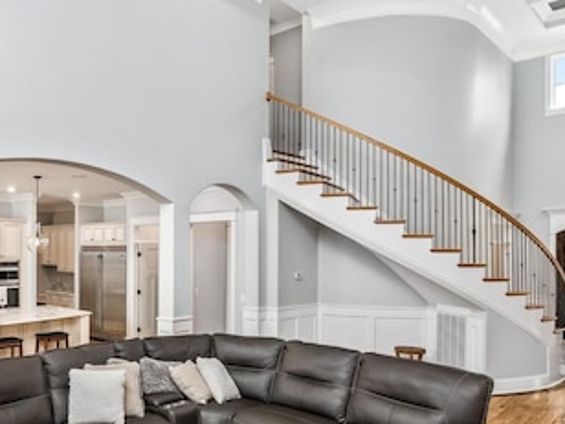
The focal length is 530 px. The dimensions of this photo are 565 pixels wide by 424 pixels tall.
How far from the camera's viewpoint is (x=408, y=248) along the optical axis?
666cm

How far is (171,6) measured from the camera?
5.87m

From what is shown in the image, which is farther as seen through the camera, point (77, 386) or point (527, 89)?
point (527, 89)

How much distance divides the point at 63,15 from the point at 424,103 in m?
5.07

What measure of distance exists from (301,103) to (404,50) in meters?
1.51

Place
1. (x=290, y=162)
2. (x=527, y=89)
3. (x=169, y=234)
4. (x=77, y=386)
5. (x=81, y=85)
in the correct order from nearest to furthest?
1. (x=77, y=386)
2. (x=81, y=85)
3. (x=169, y=234)
4. (x=290, y=162)
5. (x=527, y=89)

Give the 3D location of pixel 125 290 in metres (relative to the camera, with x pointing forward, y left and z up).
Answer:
(9.37, 2.90, -1.45)

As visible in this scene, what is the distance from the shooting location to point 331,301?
779 cm

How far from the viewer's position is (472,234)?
7.37 meters

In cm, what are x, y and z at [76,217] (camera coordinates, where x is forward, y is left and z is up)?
(1028, 421, -10)

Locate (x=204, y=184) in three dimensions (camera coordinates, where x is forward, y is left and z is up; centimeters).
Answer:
(617, 93, 31)

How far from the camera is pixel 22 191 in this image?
29.0 ft

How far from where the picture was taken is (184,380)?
4.32 metres

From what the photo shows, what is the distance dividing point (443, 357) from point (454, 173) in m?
2.56

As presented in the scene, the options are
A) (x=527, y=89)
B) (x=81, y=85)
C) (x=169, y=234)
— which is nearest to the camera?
(x=81, y=85)

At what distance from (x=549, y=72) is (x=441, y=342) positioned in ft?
18.0

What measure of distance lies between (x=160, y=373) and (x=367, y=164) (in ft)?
14.6

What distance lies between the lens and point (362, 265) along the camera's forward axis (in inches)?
302

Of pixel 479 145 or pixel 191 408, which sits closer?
pixel 191 408

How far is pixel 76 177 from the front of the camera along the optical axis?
751 cm

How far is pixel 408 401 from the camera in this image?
3949 mm

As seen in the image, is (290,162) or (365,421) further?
(290,162)

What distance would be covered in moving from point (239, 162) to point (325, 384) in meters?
3.23
